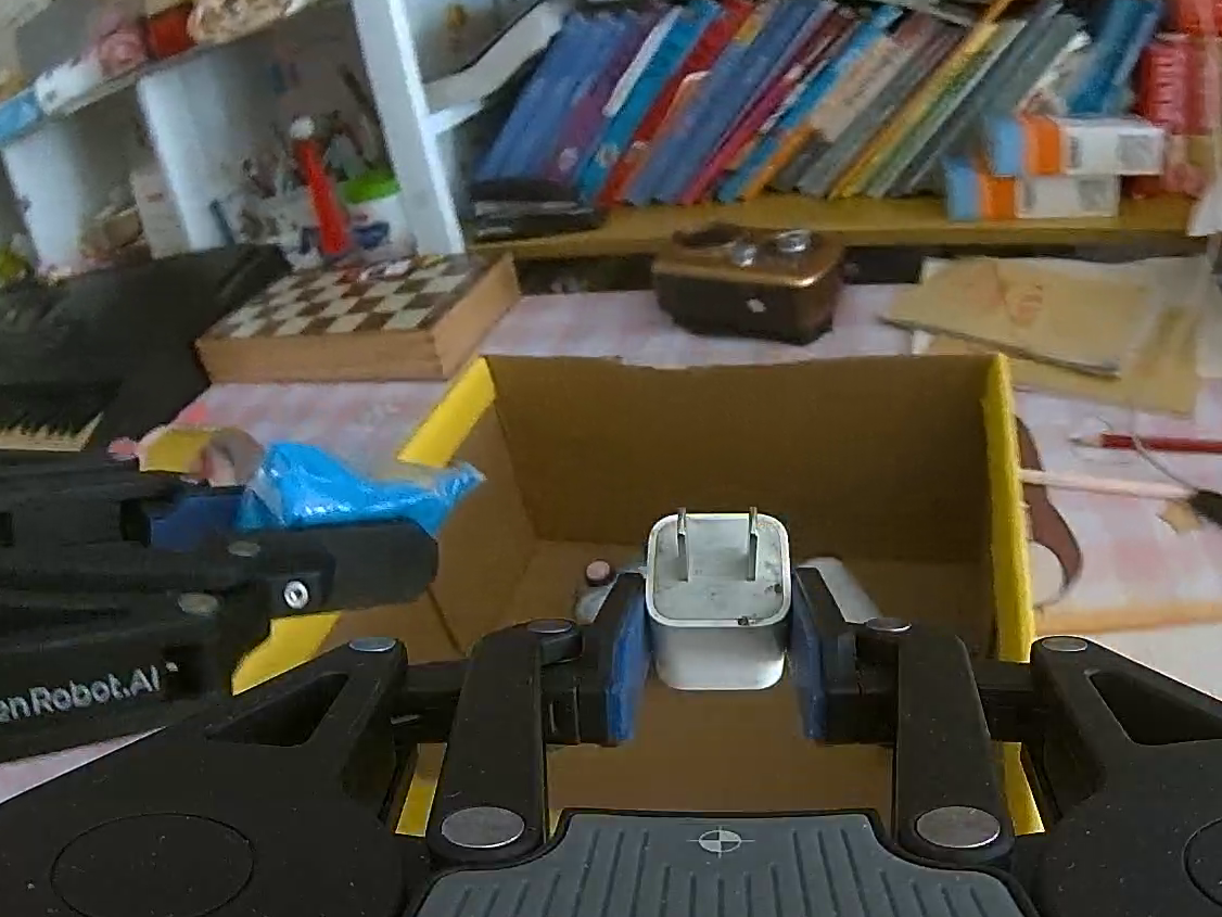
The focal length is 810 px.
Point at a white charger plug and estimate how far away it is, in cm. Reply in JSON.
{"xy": [716, 595], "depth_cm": 13.3}
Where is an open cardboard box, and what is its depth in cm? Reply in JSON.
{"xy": [741, 447], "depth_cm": 36.5}
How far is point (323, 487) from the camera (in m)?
0.156
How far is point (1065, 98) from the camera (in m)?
0.621
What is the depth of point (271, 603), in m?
0.128
